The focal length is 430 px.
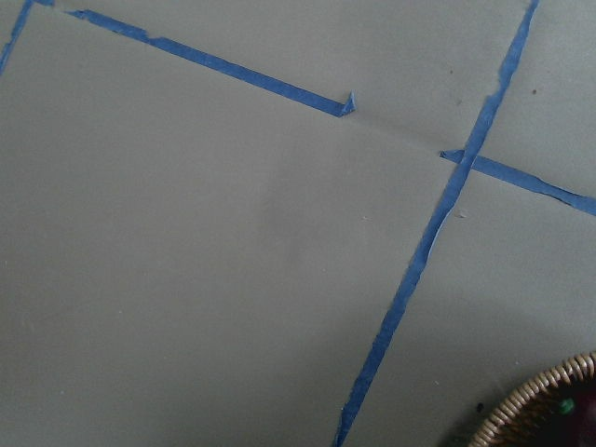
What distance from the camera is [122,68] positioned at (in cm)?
35.4

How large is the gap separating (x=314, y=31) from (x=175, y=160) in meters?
0.14

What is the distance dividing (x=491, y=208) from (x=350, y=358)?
139 mm

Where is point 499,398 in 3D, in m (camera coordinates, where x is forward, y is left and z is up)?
(0.274, -0.128, -0.112)

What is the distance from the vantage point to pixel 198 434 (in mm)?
315

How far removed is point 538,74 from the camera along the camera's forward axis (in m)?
0.29

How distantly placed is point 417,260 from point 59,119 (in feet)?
1.03

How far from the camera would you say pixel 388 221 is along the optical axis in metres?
0.30

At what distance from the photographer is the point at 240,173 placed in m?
0.33

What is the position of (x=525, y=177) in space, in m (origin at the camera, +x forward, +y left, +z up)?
(0.282, -0.149, 0.029)

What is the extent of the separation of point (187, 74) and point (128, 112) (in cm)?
5.8

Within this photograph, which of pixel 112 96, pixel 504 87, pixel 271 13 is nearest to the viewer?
pixel 504 87

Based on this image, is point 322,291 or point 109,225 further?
point 109,225

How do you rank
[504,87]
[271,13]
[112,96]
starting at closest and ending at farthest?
1. [504,87]
2. [271,13]
3. [112,96]

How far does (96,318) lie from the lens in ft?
1.12

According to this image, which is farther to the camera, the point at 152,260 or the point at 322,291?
the point at 152,260

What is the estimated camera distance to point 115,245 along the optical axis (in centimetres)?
34.3

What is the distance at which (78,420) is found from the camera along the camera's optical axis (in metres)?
0.34

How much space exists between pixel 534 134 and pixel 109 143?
31.7cm

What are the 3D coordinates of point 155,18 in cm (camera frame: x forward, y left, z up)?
(35.2, 11.7, 16.7)

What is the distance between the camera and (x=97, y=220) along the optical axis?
0.35m

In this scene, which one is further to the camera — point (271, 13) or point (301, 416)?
point (271, 13)

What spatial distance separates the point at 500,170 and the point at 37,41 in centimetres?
39.3
